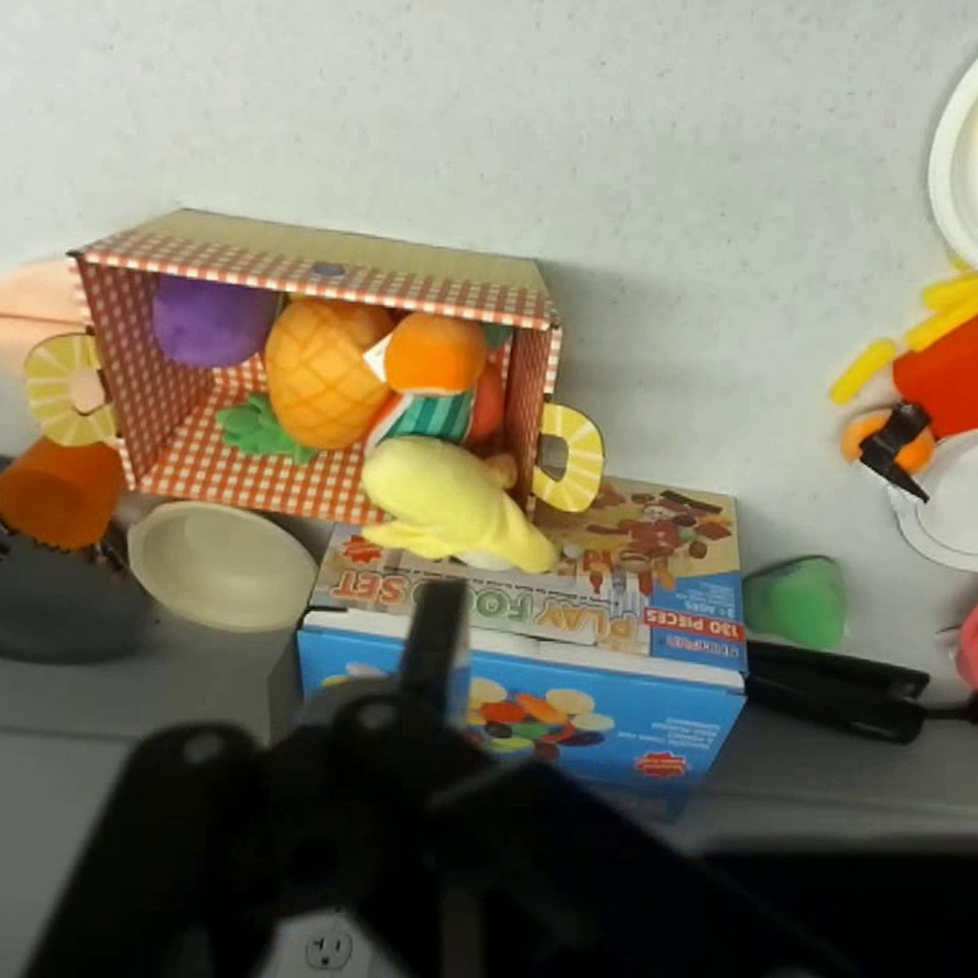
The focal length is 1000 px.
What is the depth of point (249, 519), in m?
0.787
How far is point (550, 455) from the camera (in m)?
0.602
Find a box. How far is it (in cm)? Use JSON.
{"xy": [607, 636], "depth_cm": 62.4}
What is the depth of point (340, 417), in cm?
58.3
